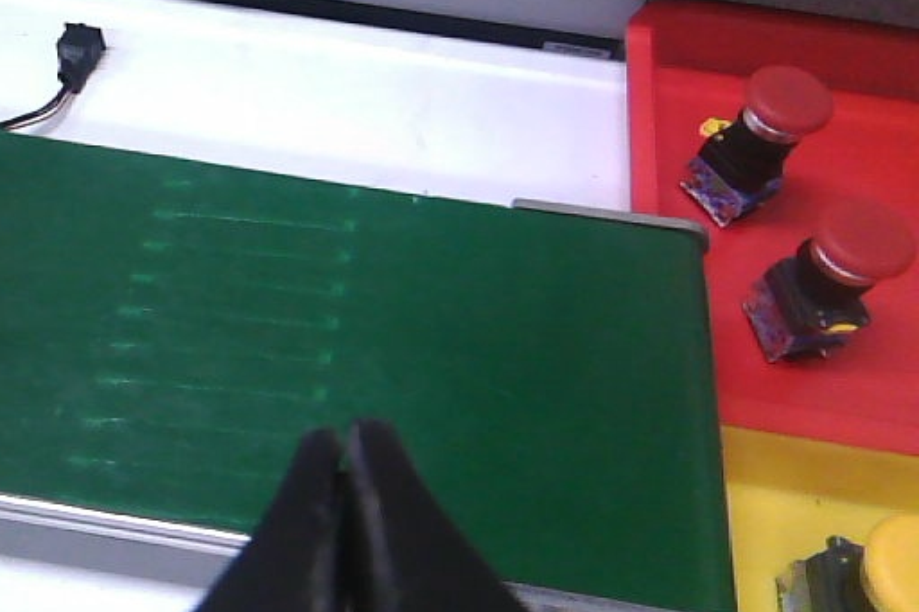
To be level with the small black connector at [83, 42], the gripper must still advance 15.6 inches.
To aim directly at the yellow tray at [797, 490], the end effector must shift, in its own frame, down.
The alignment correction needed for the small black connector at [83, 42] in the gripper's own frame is 5.7 inches to the left and 0.4 inches up.
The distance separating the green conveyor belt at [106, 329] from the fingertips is 8.7 inches.
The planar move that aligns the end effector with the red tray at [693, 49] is 7.5 inches to the right and 0.2 inches up.
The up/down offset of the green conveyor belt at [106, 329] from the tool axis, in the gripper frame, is 2.6 inches down.
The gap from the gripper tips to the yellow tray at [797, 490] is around 12.4 inches.
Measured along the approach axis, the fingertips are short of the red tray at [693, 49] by 15.9 inches.
